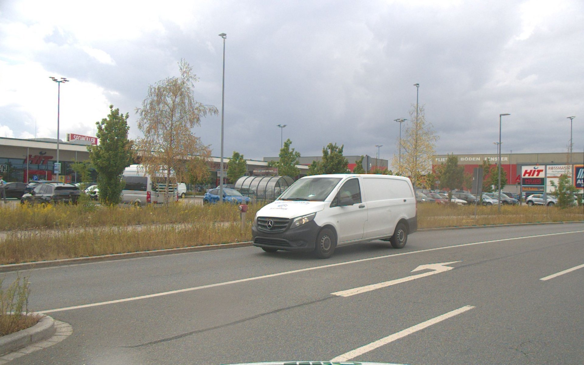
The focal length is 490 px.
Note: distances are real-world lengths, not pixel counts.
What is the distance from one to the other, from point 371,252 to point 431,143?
2224 cm

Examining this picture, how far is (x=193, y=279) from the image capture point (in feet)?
26.2

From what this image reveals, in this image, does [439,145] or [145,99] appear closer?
[145,99]

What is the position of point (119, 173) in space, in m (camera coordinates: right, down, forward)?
(-9.03, -0.29, 25.01)

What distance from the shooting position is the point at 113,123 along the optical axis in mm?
24232

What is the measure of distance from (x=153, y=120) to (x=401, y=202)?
11.3 meters

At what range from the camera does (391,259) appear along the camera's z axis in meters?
10.6

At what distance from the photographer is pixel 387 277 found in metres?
8.17

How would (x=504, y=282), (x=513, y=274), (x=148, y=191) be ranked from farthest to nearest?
(x=148, y=191) > (x=513, y=274) > (x=504, y=282)

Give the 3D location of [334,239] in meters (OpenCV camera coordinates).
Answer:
(0.84, 1.28, 10.97)

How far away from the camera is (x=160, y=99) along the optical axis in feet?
67.5

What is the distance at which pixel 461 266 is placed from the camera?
9.59 m

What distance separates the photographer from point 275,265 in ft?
32.0

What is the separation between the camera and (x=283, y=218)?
11.4m

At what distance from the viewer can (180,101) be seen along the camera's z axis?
20.4 metres

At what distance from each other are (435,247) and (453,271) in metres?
4.07

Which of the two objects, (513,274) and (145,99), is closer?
(513,274)

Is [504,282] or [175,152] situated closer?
[504,282]

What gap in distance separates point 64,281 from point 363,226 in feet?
22.0

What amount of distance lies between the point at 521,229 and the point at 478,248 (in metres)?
9.63

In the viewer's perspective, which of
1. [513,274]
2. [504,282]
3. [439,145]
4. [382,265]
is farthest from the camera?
[439,145]

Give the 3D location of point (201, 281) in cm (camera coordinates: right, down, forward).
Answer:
(-149, 152, 767)

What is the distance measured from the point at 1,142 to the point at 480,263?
6021 cm
